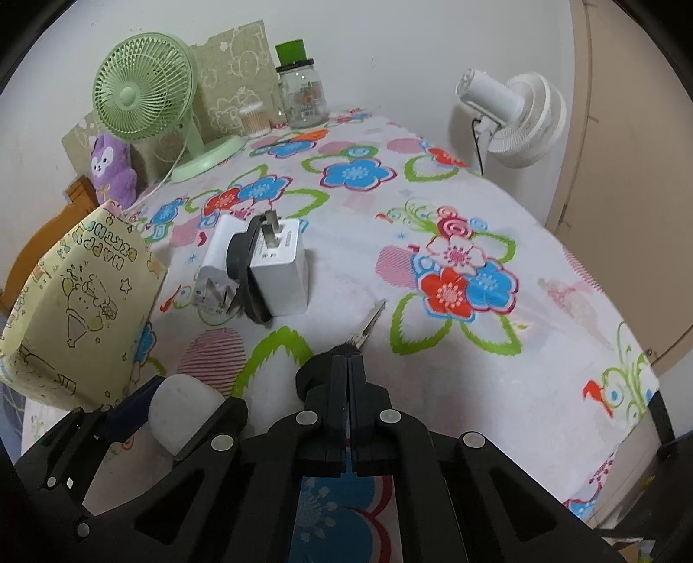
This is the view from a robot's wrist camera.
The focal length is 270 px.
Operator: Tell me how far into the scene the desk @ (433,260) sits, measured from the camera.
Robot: 170 millimetres
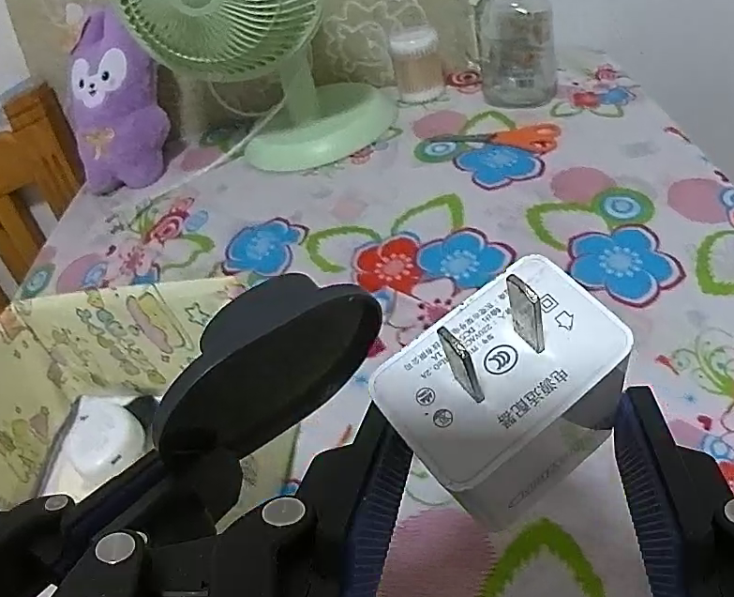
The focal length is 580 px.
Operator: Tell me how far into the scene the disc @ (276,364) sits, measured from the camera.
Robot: 142 millimetres
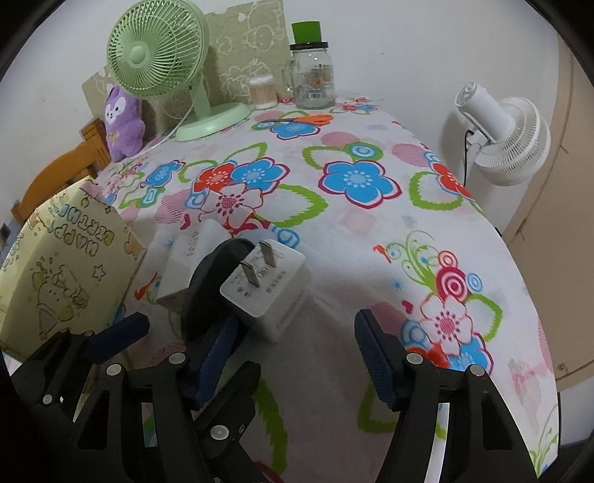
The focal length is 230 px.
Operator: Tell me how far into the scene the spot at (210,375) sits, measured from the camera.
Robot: 75 millimetres
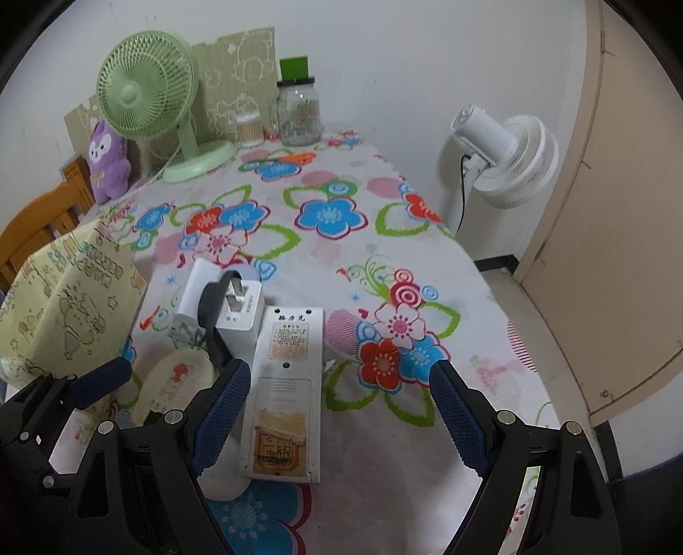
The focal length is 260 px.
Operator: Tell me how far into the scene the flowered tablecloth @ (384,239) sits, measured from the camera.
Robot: 261 millimetres
